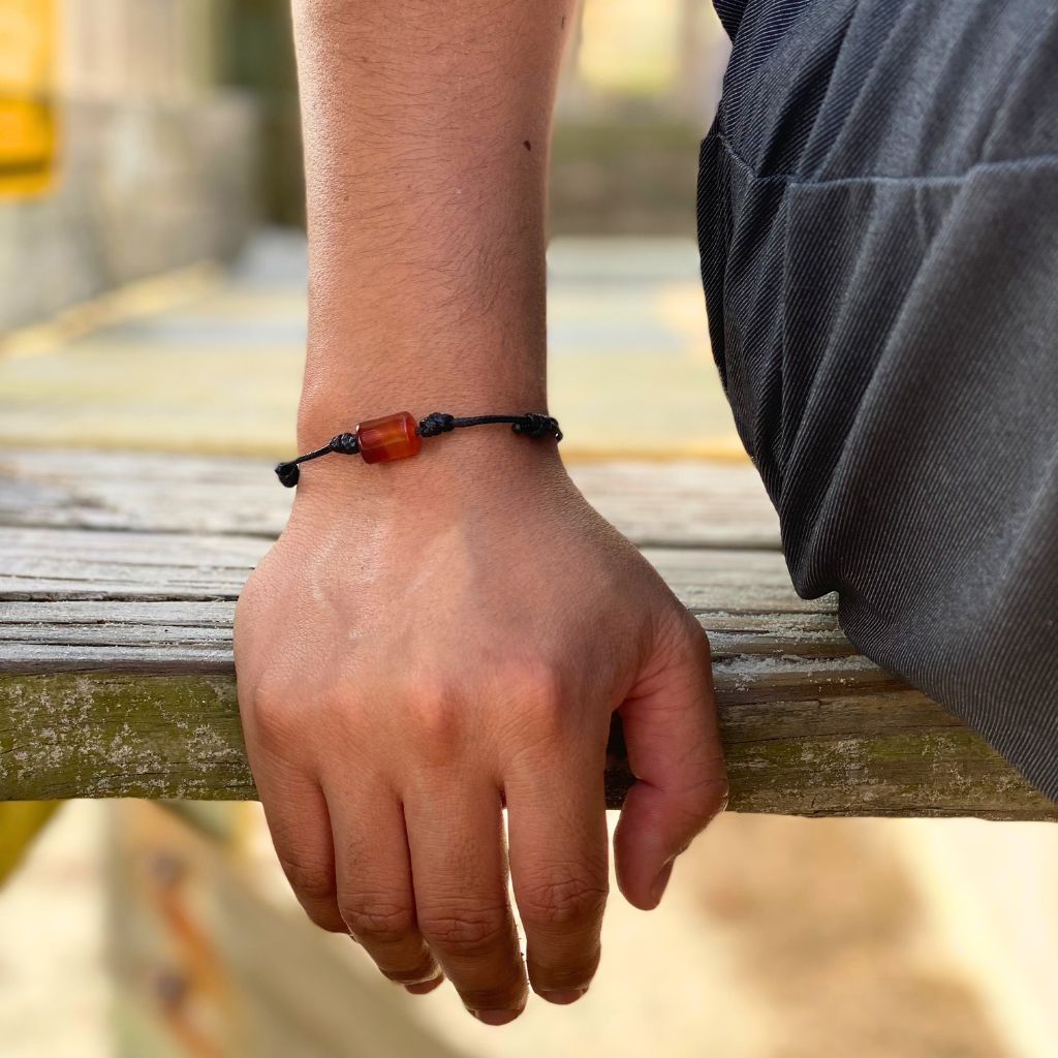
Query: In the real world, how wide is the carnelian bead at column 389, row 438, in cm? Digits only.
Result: 1.0
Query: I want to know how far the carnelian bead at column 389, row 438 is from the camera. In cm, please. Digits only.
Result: 47.7
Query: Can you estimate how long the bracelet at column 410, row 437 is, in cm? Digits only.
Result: 6.8
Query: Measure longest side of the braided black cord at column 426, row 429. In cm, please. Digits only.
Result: 6.9
